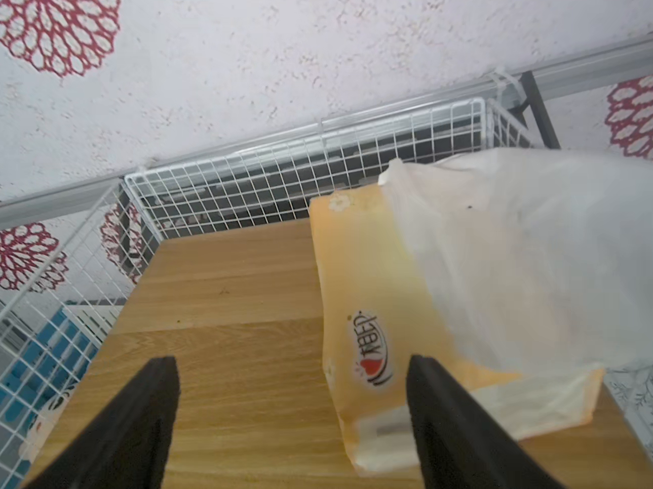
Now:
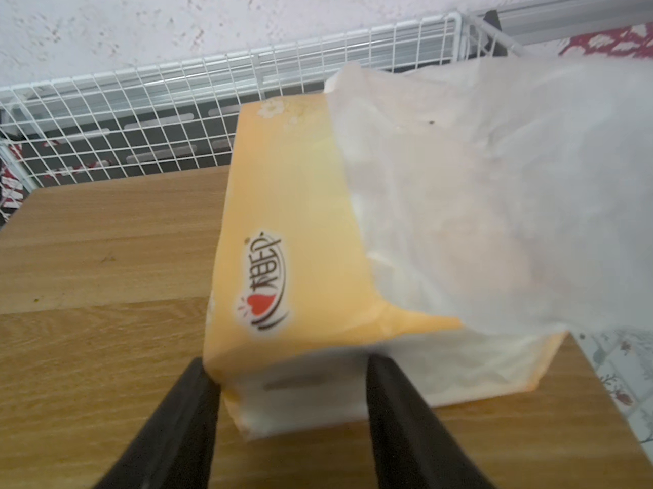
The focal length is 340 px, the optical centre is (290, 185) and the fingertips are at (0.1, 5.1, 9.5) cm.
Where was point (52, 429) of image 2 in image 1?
[204, 405]
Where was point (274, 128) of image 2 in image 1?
[345, 219]
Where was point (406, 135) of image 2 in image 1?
[453, 221]
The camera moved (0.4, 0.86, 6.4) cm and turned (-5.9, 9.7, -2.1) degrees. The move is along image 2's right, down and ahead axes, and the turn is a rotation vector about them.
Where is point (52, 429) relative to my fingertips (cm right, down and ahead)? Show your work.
Same point in image 1: (204, 405)
Lens distortion: small
With the camera's turn undone = (204, 405) rotated by (5.9, -9.7, 2.1) degrees = (139, 365)
Disparity in x = 139 - 52 = 87 px
Pixels from centre = 139 - 290 = -151 px
Depth = (focal length * move right - pixels from centre * move ahead) / disparity = (340 * 0.4 - (-151) * 6.4) / 87 = (136 - (-966.4)) / 87 = 1102.4 / 87 = 12.7 cm
Right of the camera: about -9.0 cm
Down from the camera: about 8.5 cm
Offset = (right, down, depth) - fingertips = (-9.0, 8.5, 12.7) - (0.1, 5.1, 9.5) = (-9.1, 3.4, 3.2) cm
Between the fingers? no
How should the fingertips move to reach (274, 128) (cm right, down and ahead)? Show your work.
Same point in image 1: (345, 219)
Lens distortion: small, but non-square pixels can throw off triangulation
Depth: about 14.4 cm
Right of the camera: about -0.7 cm
Down from the camera: about -2.2 cm
Offset = (right, down, depth) - fingertips = (-0.7, -2.2, 14.4) - (0.1, 5.1, 9.5) = (-0.8, -7.3, 4.9) cm
Between the fingers? no
